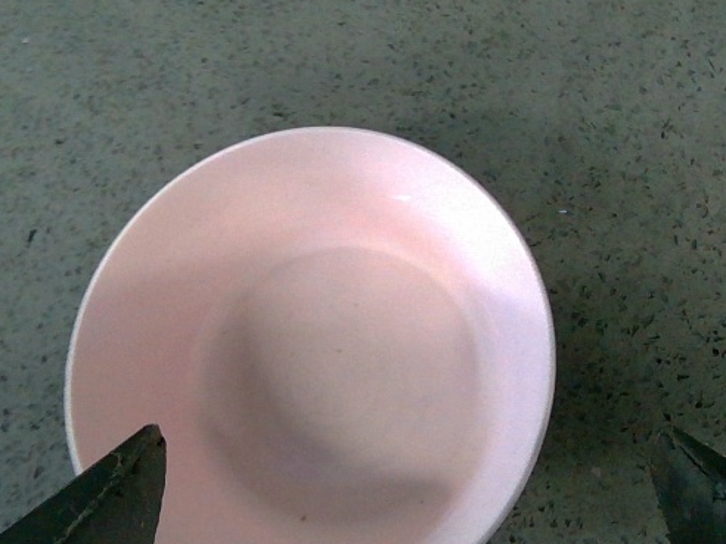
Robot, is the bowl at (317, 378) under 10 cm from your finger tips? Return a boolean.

true

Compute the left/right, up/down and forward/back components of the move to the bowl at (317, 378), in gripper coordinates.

2.1 cm left, 3.5 cm down and 6.6 cm forward

